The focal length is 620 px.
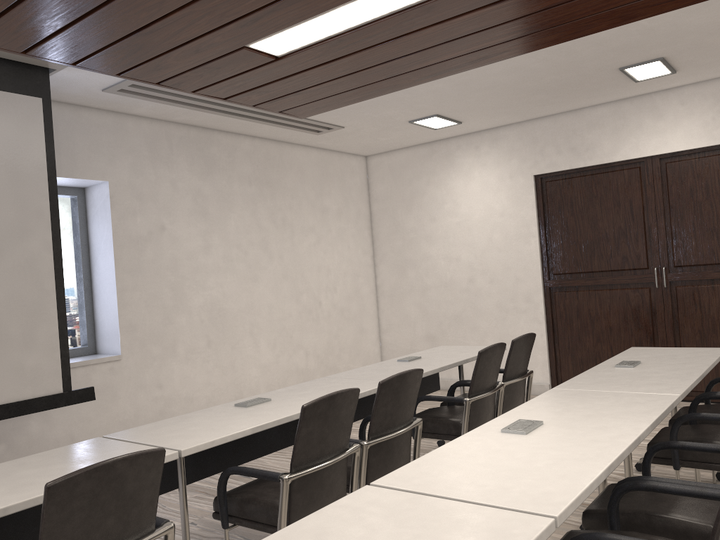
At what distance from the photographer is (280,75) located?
3200mm

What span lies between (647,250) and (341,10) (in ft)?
15.1

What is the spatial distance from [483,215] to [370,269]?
164 cm

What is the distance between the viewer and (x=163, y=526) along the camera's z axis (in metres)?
2.02

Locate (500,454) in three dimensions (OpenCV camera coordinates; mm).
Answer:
(467, 611, 2067)

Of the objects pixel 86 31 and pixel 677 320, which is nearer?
pixel 86 31

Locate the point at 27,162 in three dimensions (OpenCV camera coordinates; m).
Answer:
(-2.12, -0.68, 3.97)

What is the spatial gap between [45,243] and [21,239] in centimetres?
15

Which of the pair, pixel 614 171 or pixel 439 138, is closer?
pixel 614 171

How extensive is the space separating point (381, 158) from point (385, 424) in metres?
5.29

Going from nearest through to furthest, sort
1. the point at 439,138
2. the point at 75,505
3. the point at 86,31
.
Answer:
the point at 75,505 → the point at 86,31 → the point at 439,138

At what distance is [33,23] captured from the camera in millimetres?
2379

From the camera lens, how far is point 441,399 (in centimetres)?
374

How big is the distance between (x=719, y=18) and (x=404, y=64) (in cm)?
244

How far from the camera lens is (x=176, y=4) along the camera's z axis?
231 centimetres

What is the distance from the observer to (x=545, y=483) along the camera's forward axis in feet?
5.79

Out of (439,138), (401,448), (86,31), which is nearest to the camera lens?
(86,31)

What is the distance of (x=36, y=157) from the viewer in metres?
4.02

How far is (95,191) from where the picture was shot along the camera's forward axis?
5.22 m

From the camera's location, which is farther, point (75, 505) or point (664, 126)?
point (664, 126)

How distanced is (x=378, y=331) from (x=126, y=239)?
3.64 m

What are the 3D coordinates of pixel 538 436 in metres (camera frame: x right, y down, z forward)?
(0.64, 0.60, 2.25)

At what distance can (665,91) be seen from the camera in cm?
582
